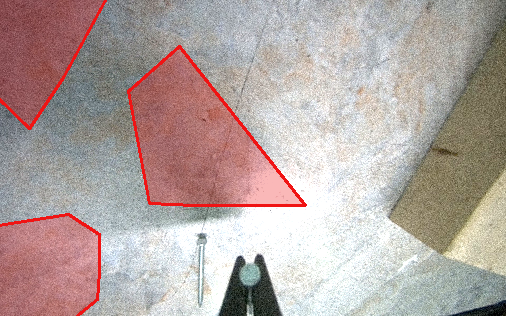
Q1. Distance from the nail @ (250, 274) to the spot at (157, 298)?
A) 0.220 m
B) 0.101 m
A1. B) 0.101 m

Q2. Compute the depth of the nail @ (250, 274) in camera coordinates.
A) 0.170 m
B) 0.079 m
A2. B) 0.079 m

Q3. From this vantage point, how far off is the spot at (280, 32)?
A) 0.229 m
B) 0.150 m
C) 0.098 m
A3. C) 0.098 m

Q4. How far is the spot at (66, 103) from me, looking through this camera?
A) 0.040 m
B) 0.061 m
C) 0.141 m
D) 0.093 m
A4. D) 0.093 m

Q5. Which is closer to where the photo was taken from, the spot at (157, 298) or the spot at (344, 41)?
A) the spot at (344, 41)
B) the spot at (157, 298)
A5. A) the spot at (344, 41)

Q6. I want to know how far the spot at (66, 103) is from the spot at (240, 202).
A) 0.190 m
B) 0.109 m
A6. B) 0.109 m

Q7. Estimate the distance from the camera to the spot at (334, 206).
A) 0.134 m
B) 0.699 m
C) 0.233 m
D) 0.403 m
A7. A) 0.134 m

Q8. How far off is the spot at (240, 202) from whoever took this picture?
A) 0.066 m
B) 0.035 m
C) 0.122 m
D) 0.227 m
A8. C) 0.122 m

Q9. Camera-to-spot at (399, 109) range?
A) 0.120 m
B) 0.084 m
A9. A) 0.120 m

